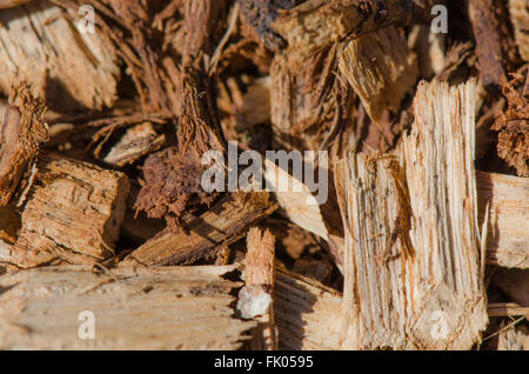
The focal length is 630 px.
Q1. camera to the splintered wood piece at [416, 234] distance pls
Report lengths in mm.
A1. About 114 mm.

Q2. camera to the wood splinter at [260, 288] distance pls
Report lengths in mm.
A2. About 112 mm.

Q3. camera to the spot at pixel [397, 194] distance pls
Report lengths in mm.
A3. About 114 mm.

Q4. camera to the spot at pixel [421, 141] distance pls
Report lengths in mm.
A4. About 115 mm.

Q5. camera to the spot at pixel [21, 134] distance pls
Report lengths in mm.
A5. About 122 mm.

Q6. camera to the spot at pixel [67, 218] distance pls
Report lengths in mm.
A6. About 118 mm.

